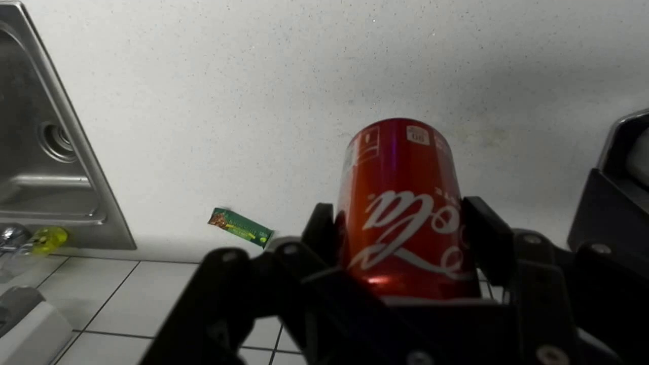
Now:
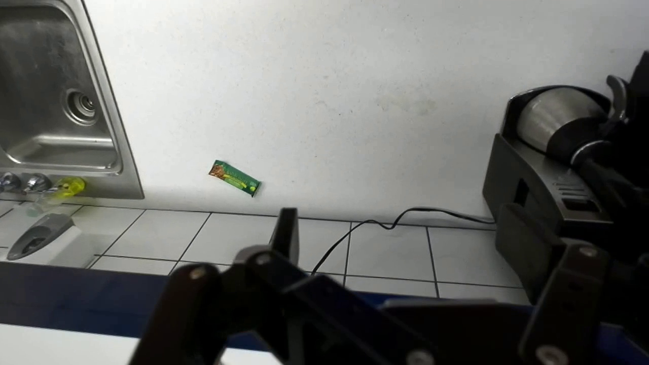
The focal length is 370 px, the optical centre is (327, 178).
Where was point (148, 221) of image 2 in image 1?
[142, 278]
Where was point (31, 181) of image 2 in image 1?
[7, 233]
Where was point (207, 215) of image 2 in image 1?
hidden
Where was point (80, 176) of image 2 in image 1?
[61, 226]
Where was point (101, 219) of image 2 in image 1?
[88, 277]
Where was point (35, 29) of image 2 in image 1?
out of view
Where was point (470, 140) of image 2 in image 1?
[553, 177]
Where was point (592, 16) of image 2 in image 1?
out of view
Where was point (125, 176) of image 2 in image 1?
[112, 224]
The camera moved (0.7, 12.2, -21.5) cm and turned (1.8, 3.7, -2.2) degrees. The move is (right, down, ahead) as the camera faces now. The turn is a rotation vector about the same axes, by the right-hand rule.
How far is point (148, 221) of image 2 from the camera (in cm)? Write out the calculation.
In image 1: (142, 278)
Lens distortion: small
With the camera's turn undone = (142, 278) rotated by (-1.8, -3.7, 2.2) degrees = (105, 286)
Parallax in y = 286 − 221 = 65 px
Pixels from centre = 286 − 178 = 108 px
Depth = (focal length × move down − pixels from centre × move ahead) ÷ parallax = (370 × 12.2 − 108 × (-21.5)) ÷ 65 = (4514 − (-2322)) ÷ 65 = 6836 ÷ 65 = 105.2 cm
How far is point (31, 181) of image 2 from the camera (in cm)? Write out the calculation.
In image 1: (7, 233)
Lens distortion: small
With the camera's turn undone = (7, 233) rotated by (-1.8, -3.7, 2.2) degrees = (-41, 235)
Parallax in x = -41 − 31 = -72 px
Pixels from centre = -41 − 327 = -368 px
Depth = (focal length × move right − pixels from centre × move ahead) ÷ parallax = (370 × 0.7 − (-368) × (-21.5)) ÷ (-72) = (259 − 7912) ÷ (-72) = -7653 ÷ (-72) = 106.3 cm
